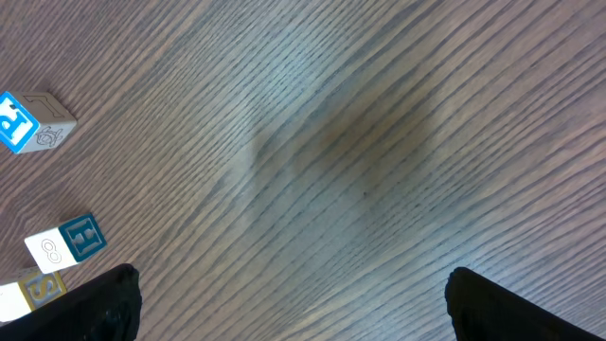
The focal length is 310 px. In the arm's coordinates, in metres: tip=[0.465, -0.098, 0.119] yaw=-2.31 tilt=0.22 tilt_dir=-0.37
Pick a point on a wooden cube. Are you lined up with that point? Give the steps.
Wooden cube: pixel (30, 288)
Where the gripper would land: (315, 180)
Gap right in the picture ≈ -0.221 m
Gap up in the picture ≈ -0.090 m
Picture right, in the arm's axes = (cos(yaw), sin(yaw)) = (cos(-2.31), sin(-2.31)) = (-0.674, -0.739)
Picture up, in the arm's axes = (-sin(yaw), cos(yaw)) = (0.739, -0.674)
Move = gap right × picture right + gap up × picture up = -0.221 × (-0.674, -0.739) + (-0.090) × (0.739, -0.674) = (0.082, 0.224) m
Goal = tip + move = (0.465, -0.098) + (0.082, 0.224) = (0.547, 0.126) m
Distance to move = √(0.082² + 0.224²) = 0.239 m
Lined up (within 0.02 m)? 0.239 ≥ 0.02, so no
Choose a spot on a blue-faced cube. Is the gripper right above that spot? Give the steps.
Blue-faced cube: pixel (36, 121)
Where the gripper would land: (315, 180)
Gap right in the picture ≈ -0.186 m
Gap up in the picture ≈ 0.040 m
Picture right, in the arm's axes = (cos(yaw), sin(yaw)) = (cos(-2.31), sin(-2.31)) = (-0.674, -0.739)
Picture up, in the arm's axes = (-sin(yaw), cos(yaw)) = (0.739, -0.674)
Move = gap right × picture right + gap up × picture up = -0.186 × (-0.674, -0.739) + 0.040 × (0.739, -0.674) = (0.155, 0.110) m
Goal = tip + move = (0.465, -0.098) + (0.155, 0.110) = (0.620, 0.012) m
Distance to move = √(0.155² + 0.110²) = 0.190 m
Lined up (within 0.02 m)? 0.190 ≥ 0.02, so no
